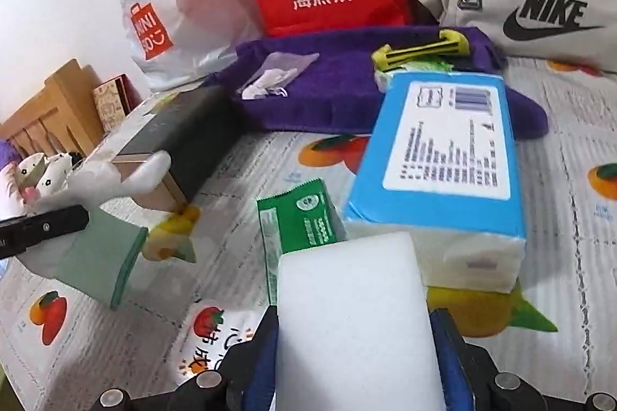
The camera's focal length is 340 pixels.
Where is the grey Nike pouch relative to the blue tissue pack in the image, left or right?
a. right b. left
a
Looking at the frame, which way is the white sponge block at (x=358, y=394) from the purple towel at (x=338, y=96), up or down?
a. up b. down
b
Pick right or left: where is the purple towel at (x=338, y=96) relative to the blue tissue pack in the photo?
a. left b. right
a
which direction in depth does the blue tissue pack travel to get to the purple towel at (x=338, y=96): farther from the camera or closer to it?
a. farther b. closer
a
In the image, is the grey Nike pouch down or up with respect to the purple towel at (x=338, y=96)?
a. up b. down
a
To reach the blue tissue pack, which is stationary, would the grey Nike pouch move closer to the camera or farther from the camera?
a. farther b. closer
b
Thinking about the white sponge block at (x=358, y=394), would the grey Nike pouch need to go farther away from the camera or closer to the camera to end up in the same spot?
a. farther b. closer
b
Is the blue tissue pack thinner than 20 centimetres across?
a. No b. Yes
b
